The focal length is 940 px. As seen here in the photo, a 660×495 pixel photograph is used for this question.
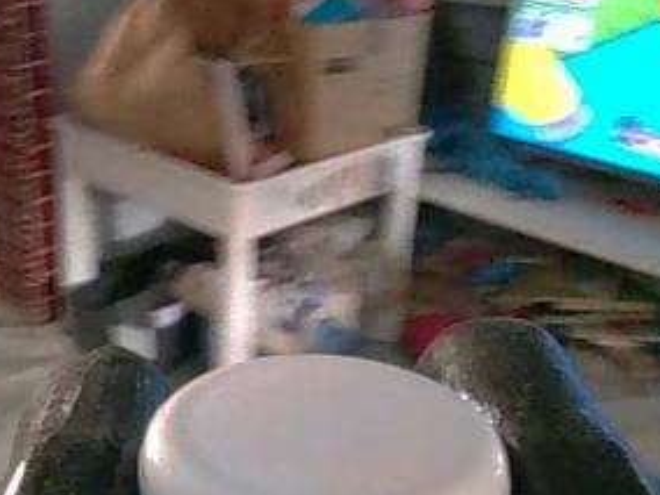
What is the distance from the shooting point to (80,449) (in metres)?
0.07

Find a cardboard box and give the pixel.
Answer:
(359,75)

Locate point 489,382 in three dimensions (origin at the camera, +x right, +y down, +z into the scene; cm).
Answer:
(1.4, 1.2, 8.5)

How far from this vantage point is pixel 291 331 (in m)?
1.49

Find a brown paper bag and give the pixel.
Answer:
[173, 52]

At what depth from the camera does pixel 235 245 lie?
1363mm

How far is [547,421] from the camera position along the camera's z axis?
7.8cm

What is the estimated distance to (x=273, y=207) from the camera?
4.573 ft

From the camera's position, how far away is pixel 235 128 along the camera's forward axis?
4.362 ft

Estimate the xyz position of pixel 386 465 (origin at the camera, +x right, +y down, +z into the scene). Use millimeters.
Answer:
(4, 16, 68)

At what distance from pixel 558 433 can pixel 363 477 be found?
18 mm

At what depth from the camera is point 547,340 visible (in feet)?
0.31

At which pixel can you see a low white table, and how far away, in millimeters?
[245, 180], 1351 millimeters

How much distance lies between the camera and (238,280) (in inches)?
54.72
